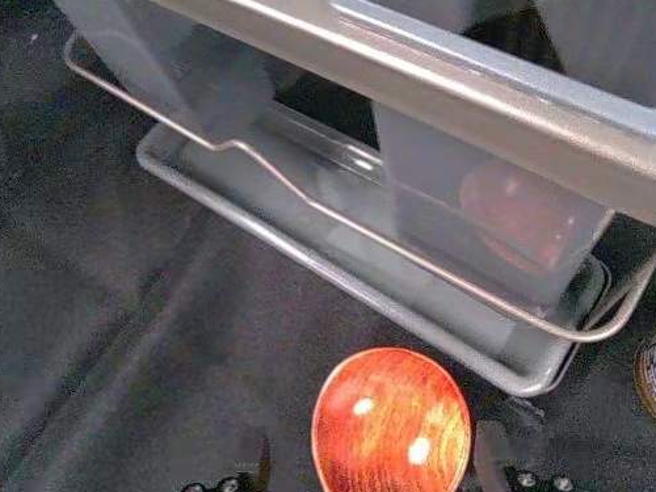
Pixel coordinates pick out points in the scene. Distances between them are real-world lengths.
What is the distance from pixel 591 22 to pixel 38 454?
0.913 ft

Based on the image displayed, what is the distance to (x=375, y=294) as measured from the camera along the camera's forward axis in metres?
0.220

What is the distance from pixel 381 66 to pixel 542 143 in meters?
0.031

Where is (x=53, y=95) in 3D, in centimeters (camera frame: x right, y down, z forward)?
(-17.2, -9.5, 32.6)

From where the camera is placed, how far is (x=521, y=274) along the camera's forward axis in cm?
14.8

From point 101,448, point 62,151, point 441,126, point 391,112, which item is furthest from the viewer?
point 62,151

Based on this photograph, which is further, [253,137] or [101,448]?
[253,137]

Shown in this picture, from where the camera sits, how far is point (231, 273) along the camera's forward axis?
0.256 m

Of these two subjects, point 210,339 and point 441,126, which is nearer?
point 441,126

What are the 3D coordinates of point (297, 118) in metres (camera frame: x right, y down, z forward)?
(-0.016, -0.066, 0.267)

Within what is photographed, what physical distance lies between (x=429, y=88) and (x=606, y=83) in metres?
0.065

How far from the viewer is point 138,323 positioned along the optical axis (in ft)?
0.842

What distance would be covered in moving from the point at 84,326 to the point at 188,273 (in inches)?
2.34

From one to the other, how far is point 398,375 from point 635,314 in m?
0.106

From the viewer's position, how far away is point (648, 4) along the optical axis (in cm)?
10.7

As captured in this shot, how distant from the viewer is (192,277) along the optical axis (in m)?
0.260

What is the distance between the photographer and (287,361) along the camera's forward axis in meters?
0.235

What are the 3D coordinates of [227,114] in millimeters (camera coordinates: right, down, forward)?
(-42, -56, 220)

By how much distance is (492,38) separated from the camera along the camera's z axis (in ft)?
0.458

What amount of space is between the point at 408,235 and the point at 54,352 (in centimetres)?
19.3

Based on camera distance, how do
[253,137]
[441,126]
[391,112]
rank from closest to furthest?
[441,126] → [391,112] → [253,137]

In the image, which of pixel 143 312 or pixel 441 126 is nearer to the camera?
pixel 441 126

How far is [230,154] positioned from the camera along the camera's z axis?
10.97 inches
